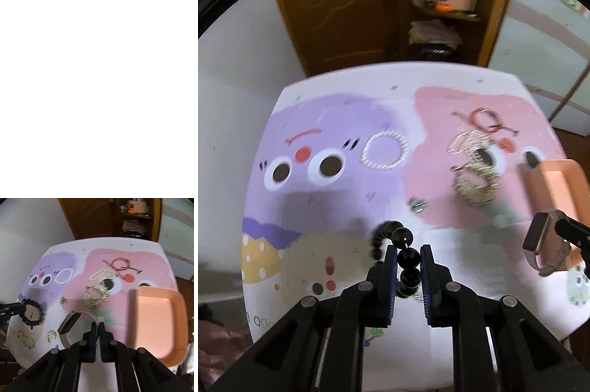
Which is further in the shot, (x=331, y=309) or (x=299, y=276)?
(x=299, y=276)

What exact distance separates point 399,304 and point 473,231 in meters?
0.139

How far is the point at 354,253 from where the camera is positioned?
235 mm

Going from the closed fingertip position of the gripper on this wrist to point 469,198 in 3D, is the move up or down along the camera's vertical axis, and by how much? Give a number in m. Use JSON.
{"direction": "up", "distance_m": 0.037}

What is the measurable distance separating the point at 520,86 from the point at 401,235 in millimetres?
531

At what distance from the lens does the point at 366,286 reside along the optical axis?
0.077 meters

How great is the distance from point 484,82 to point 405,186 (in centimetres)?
34.5

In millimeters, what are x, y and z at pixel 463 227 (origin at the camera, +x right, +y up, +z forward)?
(96, -43, 240)

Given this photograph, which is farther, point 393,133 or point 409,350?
point 393,133

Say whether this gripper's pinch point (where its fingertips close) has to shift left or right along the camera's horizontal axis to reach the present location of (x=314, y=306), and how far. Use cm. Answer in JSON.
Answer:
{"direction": "left", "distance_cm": 4.1}

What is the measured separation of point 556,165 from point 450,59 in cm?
108.5

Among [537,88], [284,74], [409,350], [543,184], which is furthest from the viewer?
[284,74]

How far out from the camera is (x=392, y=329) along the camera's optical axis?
0.647 ft

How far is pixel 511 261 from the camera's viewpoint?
217mm

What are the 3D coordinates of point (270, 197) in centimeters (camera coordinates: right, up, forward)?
(-21.3, -0.1, 27.1)

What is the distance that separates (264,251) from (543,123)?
62.5 centimetres

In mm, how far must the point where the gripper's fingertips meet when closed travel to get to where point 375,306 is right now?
62

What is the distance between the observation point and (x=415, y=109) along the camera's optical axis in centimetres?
31.8

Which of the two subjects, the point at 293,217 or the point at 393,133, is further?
the point at 393,133

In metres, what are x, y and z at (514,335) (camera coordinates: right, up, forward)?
(0.042, -0.048, 0.041)

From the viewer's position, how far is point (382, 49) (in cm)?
119.6

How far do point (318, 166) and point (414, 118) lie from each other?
0.606 feet

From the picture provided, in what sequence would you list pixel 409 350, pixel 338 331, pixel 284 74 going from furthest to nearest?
pixel 284 74, pixel 409 350, pixel 338 331

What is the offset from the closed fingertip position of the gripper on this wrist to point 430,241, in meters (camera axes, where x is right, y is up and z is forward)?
(0.040, -0.020, 0.107)

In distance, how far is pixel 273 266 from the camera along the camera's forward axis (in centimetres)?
23.0

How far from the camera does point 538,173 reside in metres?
0.233

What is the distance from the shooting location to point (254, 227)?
0.833 ft
